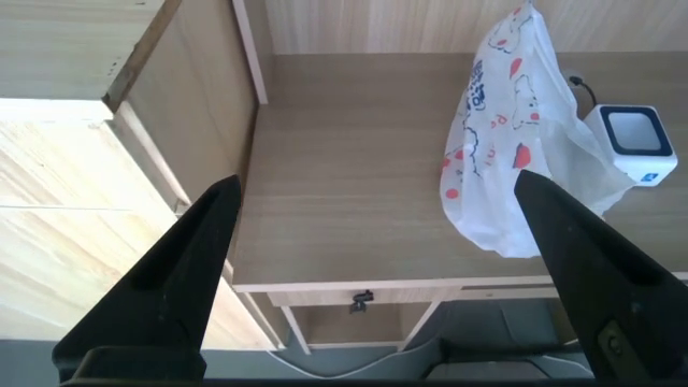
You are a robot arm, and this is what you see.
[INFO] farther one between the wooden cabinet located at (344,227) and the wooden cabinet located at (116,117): the wooden cabinet located at (344,227)
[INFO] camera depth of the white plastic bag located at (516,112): 434 millimeters
